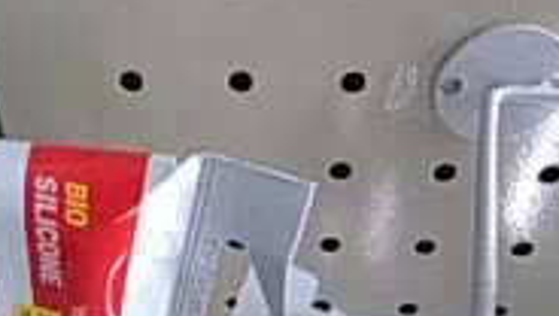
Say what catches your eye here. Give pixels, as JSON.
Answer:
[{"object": "white hook", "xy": [481, 214]}]

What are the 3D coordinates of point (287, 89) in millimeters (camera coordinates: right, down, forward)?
(1, -18, 176)

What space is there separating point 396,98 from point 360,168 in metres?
0.024

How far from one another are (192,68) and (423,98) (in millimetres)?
60

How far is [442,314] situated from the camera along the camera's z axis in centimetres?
22.8

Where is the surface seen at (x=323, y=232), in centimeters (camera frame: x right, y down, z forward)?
(1.2, 2.3, 20.5)

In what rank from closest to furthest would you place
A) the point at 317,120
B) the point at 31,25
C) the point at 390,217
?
1. the point at 31,25
2. the point at 317,120
3. the point at 390,217

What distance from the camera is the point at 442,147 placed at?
0.189 metres

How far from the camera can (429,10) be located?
16.5 cm

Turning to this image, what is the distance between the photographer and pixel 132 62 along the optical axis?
16.9cm

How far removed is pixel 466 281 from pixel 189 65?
0.114 meters

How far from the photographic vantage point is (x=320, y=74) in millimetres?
174

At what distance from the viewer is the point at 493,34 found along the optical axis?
0.549 ft

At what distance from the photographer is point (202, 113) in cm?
17.9

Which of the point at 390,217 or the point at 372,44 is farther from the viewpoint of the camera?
the point at 390,217

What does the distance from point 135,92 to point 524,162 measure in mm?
108

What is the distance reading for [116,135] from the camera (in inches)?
7.16

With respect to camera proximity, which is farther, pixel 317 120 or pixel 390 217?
pixel 390 217
